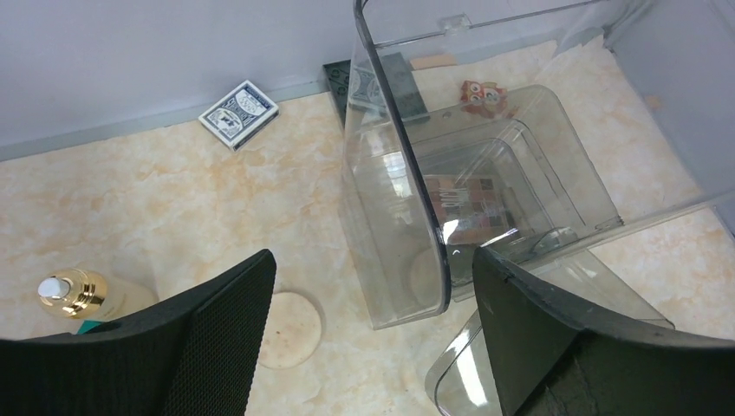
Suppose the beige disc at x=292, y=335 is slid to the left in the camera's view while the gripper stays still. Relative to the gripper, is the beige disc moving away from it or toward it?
Away from it
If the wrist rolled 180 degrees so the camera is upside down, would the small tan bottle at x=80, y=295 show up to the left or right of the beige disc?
Right
